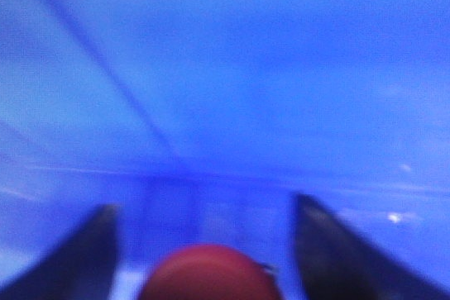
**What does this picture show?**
A blurry close-up from a gripper camera shows a rounded red object at the bottom between two dark gripper fingers, with a shiny blue surface filling the background.

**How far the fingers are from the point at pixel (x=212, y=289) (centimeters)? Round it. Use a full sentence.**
The distance separating the point at pixel (x=212, y=289) from the fingertips is 2 cm.

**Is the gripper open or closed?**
It looks open.

